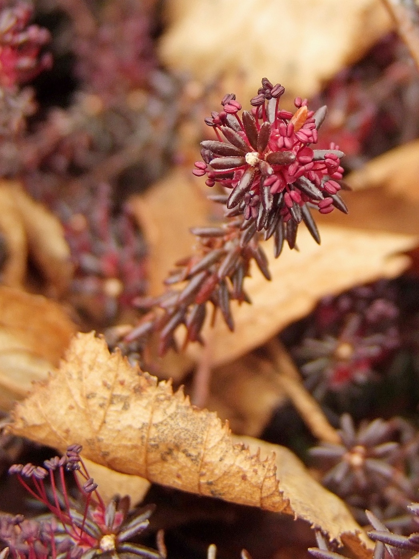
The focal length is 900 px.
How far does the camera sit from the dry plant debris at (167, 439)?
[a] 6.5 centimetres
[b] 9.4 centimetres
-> b
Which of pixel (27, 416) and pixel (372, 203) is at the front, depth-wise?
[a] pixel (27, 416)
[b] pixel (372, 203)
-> a
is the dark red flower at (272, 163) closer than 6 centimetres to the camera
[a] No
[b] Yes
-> a
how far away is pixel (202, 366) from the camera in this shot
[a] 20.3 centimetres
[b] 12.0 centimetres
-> b
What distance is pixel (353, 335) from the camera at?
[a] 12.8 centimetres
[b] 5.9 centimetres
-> a
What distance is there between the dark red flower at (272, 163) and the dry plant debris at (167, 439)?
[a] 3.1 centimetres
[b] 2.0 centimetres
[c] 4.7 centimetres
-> a
